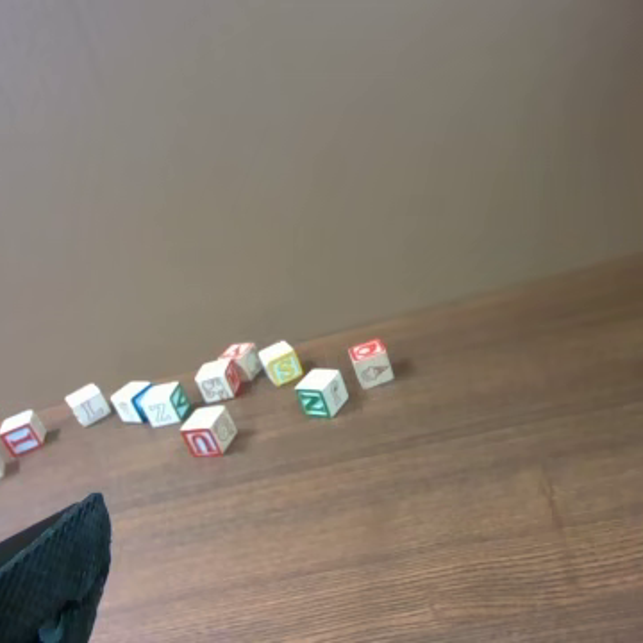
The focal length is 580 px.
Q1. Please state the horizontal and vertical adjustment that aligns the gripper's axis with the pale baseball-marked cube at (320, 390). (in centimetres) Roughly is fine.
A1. It's 6 centimetres left and 18 centimetres down.

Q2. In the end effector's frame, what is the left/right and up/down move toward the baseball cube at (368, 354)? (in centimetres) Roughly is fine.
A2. The gripper should go 2 centimetres left and 16 centimetres down.

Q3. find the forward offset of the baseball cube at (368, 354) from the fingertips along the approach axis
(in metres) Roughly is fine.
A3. I'd say 0.37 metres.

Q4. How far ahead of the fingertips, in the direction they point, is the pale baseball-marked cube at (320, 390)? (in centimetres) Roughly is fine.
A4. 34 centimetres ahead.

